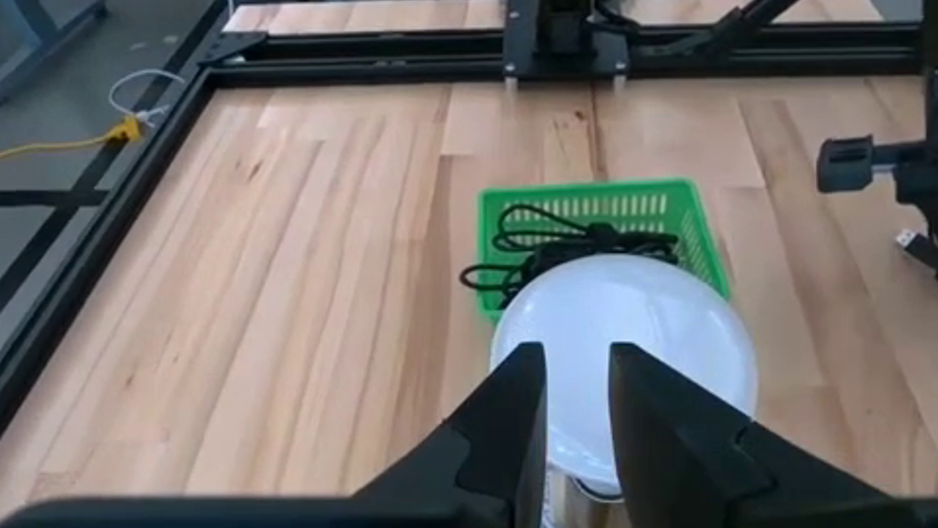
1. How much do the fingers need to go left or right to get in line with the green basket at (650,207)?
(A) right 0.081 m
(B) left 0.081 m
(A) right 0.081 m
2. The green basket at (650,207): still ahead of the fingertips after they advance 0.24 m in the direction they face?
(A) Yes
(B) No
(A) Yes
